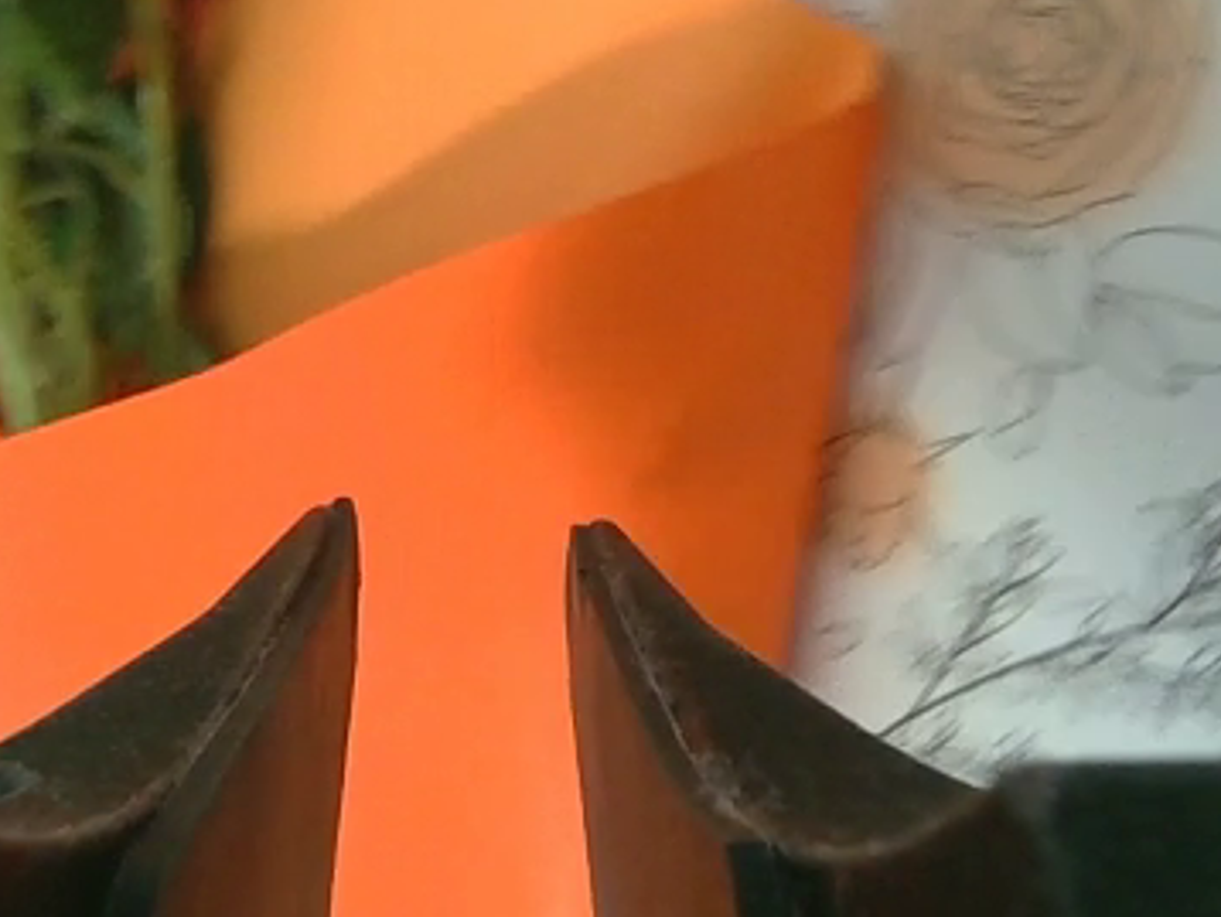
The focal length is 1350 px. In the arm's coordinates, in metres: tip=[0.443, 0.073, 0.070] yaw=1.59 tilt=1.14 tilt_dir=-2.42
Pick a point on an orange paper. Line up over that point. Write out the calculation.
Orange paper: pixel (547, 158)
Where the gripper would land: (751, 499)
Error right in the image ~ -0.045 m
Error up in the image ~ 0.047 m
Image right, in the arm's axes = (cos(yaw), sin(yaw)) = (cos(1.59), sin(1.59)) = (-0.019, 1.000)
Image up, in the arm's axes = (-sin(yaw), cos(yaw)) = (-1.000, -0.019)
Move = error right * image right + error up * image up = -0.045 * (-0.019, 1.000) + 0.047 * (-1.000, -0.019) = (-0.046, -0.046) m
Goal = tip + move = (0.443, 0.073) + (-0.046, -0.046) = (0.397, 0.027) m
Length of the move = sqrt((-0.046)**2 + (-0.046)**2) = 0.065 m
Lined up before the move (within 0.02 m)? 0.065 >= 0.02, so no
